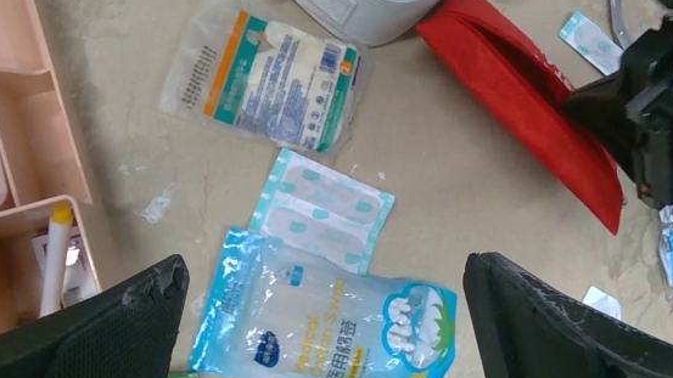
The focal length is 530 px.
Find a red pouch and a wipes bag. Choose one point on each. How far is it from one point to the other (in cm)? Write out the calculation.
Red pouch: pixel (487, 50), depth: about 32.9 cm
Wipes bag: pixel (308, 323), depth: about 34.2 cm
Offset across the image: about 21.0 cm
Depth offset = 34.2 - 32.9 = 1.3 cm
Total distance = sqrt(offset across the image^2 + depth offset^2) = sqrt(21.0^2 + 1.3^2) = 21.0 cm
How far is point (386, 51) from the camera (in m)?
0.402
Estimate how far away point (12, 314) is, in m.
0.290
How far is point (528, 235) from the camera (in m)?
0.415
